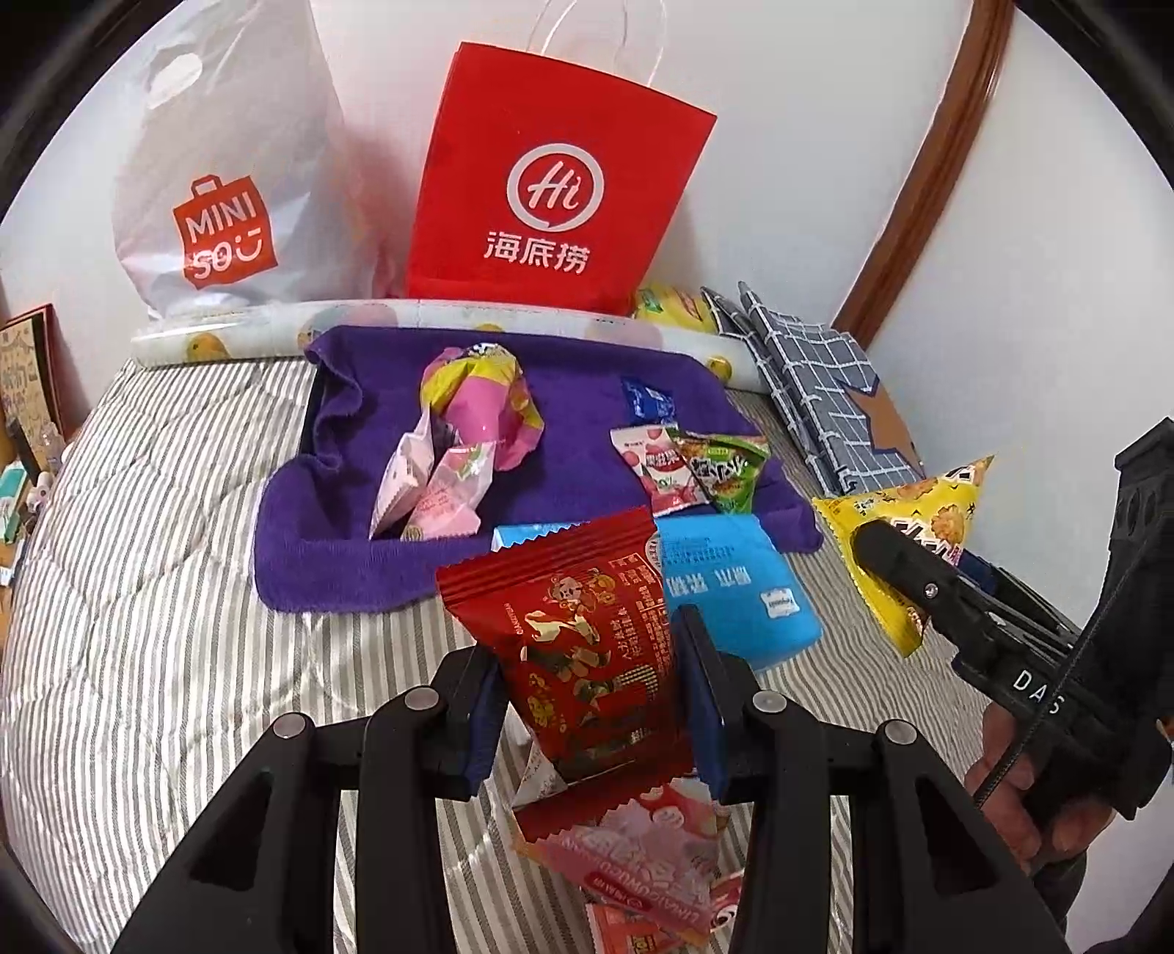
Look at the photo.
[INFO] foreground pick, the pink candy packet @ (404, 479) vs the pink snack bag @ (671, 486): The pink candy packet
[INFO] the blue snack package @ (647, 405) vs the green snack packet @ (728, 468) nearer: The green snack packet
